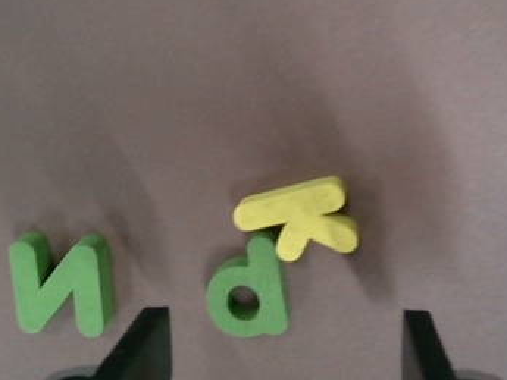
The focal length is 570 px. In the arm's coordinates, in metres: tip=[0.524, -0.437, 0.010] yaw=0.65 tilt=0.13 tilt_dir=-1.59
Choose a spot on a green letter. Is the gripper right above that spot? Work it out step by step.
Green letter: pixel (246, 292)
Where the gripper would land: (292, 326)
Gap right in the image ≈ -0.015 m
Gap up in the image ≈ 0.011 m
Image right, in the arm's axes = (cos(yaw), sin(yaw)) = (cos(0.65), sin(0.65)) = (0.796, 0.605)
Image up, in the arm's axes = (-sin(yaw), cos(yaw)) = (-0.605, 0.796)
Move = gap right · image right + gap up · image up = -0.015 · (0.796, 0.605) + 0.011 · (-0.605, 0.796) = (-0.019, 0.000) m
Target = tip + move = (0.524, -0.437) + (-0.019, 0.000) = (0.505, -0.437) m
Distance to move = √((-0.019)² + 0.000²) = 0.019 m
Lined up (within 0.02 m)? 0.019 < 0.02, so yes
